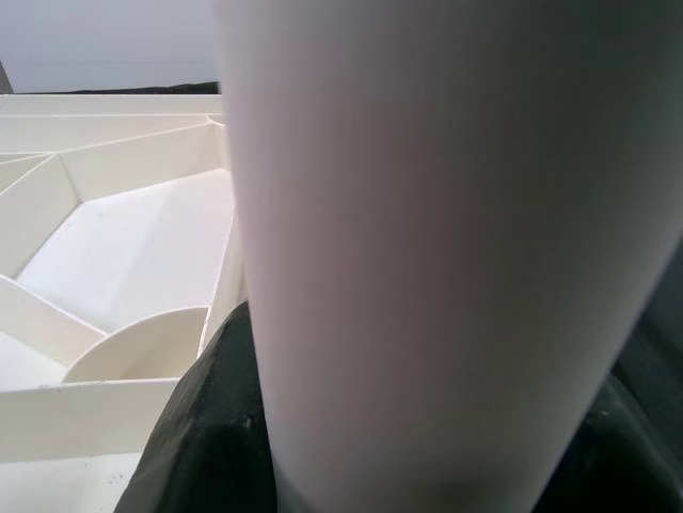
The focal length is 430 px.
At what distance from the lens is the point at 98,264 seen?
0.269 meters

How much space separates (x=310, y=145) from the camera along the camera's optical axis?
49 millimetres

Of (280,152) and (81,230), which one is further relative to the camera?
(81,230)

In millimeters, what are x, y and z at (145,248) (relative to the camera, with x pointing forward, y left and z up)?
(283, 129, 1)

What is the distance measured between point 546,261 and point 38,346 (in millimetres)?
243

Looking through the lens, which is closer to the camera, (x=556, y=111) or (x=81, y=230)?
(x=556, y=111)

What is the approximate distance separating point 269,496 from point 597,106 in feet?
0.211

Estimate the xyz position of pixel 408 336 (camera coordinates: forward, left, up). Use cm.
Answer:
(5.5, -0.8, -1.1)

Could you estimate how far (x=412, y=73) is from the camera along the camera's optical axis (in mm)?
43

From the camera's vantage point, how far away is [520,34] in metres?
0.041

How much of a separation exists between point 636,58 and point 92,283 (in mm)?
276

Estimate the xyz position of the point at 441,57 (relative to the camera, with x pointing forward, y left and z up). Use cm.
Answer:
(4.2, -1.0, 1.9)

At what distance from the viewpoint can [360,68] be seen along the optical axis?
0.044m

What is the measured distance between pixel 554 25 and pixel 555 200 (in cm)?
1.7

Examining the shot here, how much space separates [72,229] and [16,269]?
0.046 meters

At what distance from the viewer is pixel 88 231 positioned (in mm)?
300

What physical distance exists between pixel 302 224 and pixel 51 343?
0.213 meters

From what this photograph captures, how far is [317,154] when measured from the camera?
4.9cm

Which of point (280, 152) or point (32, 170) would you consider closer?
point (280, 152)

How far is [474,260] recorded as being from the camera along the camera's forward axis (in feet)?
0.161

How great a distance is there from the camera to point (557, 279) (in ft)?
0.166
